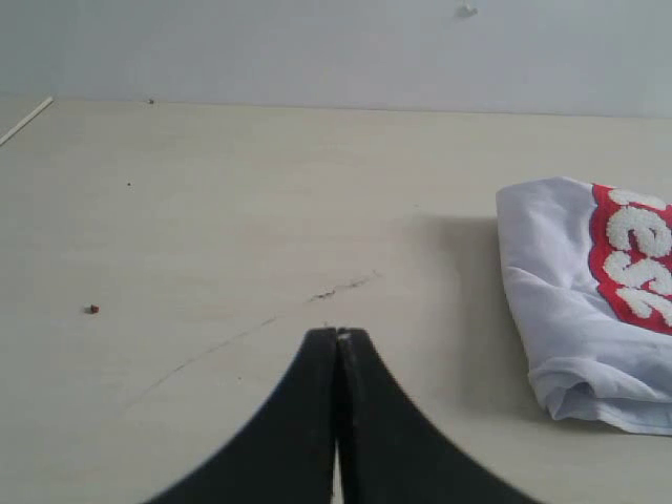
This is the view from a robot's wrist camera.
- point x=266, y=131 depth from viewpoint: 61.3 centimetres
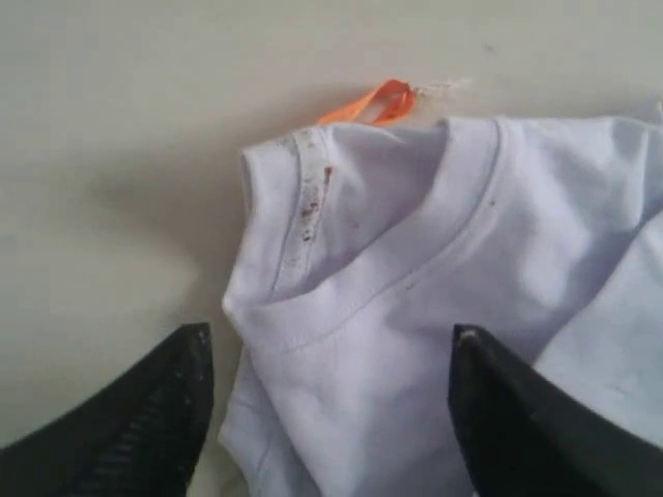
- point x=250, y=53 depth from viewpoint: 19.8 centimetres
